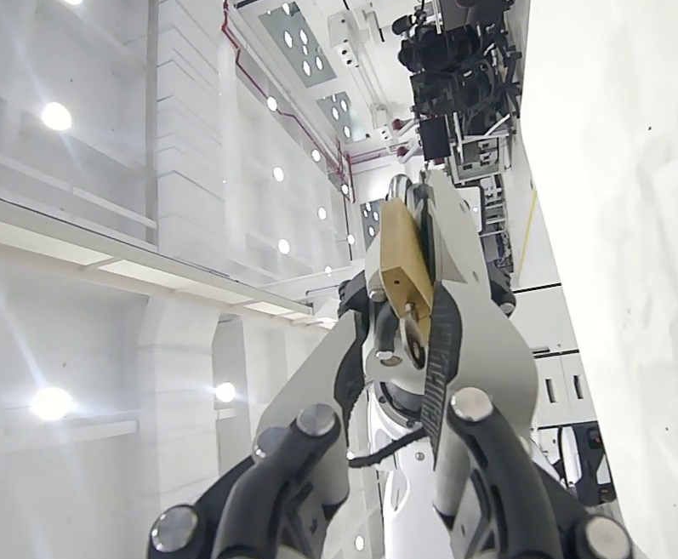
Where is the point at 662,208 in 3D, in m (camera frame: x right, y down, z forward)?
(0.198, -0.044, 0.233)

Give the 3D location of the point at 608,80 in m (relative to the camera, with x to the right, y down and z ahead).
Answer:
(0.188, -0.139, 0.273)

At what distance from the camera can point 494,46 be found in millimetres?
4055

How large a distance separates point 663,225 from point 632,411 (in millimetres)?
221

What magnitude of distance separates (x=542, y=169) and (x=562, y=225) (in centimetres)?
9.1

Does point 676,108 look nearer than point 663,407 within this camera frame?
Yes

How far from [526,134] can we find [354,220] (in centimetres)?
698.8

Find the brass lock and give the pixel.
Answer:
(401, 259)

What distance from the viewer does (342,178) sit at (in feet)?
24.18

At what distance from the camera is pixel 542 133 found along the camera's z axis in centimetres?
48.7

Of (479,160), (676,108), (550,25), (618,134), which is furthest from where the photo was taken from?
(479,160)

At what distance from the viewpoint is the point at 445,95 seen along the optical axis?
437.9cm

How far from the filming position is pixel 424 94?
4.51 m

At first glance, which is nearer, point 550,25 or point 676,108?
point 676,108

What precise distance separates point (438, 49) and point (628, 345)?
460.2 cm

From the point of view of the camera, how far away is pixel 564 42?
1.130 ft

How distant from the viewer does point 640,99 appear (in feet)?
0.76

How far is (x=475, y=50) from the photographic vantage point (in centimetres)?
413.5
